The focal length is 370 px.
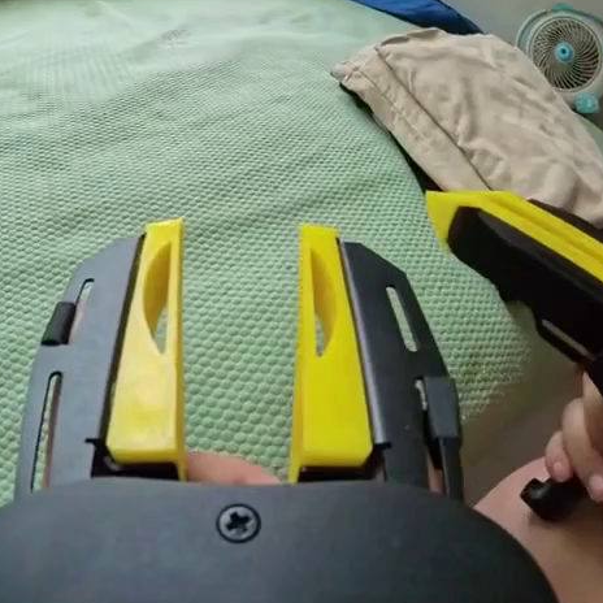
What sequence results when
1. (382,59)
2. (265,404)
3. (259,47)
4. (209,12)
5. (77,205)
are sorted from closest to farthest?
(265,404) → (77,205) → (382,59) → (259,47) → (209,12)

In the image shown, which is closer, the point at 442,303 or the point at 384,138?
the point at 442,303

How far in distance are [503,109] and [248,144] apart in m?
0.27

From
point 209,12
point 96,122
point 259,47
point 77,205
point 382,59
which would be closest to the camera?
point 77,205

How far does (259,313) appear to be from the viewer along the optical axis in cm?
24.4

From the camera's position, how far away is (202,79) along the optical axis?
0.41 m

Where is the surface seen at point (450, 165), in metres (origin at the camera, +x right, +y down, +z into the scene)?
(0.147, -0.124, 0.321)

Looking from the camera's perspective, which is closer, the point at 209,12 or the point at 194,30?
the point at 194,30

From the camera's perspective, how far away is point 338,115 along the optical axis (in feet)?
1.33

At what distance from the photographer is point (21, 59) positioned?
0.38 metres

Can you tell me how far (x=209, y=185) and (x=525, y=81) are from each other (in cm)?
41.5

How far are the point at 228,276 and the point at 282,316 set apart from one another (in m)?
0.05

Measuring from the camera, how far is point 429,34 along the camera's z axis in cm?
40.4

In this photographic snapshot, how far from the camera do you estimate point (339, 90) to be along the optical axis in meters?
0.45

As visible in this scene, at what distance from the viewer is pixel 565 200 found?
26.8 cm

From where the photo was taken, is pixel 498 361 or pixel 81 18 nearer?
pixel 498 361

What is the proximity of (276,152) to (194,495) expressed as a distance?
340 millimetres

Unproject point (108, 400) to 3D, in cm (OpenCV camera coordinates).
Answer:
(-3.9, 2.2, 6.8)

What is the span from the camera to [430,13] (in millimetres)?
866

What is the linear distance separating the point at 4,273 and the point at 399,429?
0.27 metres

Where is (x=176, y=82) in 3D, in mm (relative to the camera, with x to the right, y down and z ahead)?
(-156, -280, 391)

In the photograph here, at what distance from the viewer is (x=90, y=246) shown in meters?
0.24

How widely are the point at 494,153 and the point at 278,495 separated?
353 mm
